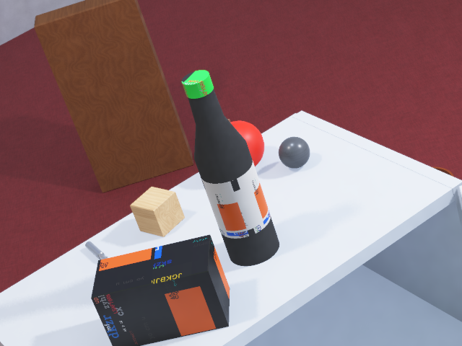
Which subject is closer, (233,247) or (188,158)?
(233,247)

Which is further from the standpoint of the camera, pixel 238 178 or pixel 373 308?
pixel 373 308

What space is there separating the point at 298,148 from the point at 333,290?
261 millimetres

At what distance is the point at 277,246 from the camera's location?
1.305m

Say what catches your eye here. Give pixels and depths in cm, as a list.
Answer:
- bottle [229,177]: 123.3 cm
- block [157,211]: 138.0 cm

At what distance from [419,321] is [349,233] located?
0.249m

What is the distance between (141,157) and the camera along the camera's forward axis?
342.7cm

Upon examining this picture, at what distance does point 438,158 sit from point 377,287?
1608mm

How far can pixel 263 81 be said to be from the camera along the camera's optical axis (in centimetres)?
379.4

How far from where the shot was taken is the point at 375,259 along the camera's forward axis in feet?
5.144

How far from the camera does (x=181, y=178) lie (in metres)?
3.418

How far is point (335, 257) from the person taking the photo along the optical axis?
126.3 centimetres

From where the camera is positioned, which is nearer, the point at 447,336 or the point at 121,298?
the point at 121,298

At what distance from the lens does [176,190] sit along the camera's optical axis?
148.0 centimetres

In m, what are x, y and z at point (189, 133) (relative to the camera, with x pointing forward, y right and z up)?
(3.639, -0.132, 0.125)

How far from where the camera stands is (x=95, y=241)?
4.702 feet

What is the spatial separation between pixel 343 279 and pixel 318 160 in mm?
230

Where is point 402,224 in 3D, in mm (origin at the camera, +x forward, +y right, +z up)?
(1282, 192, -58)
